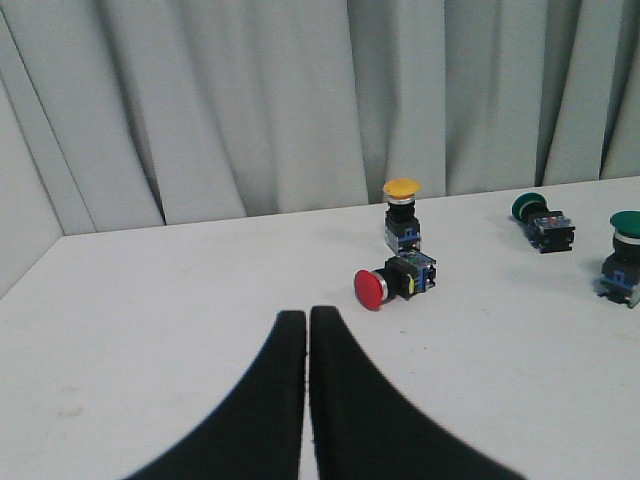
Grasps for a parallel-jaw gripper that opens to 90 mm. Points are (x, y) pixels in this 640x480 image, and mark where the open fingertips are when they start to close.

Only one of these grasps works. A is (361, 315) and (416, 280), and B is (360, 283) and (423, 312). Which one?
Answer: B

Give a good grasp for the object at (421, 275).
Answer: [[366, 312], [443, 278]]

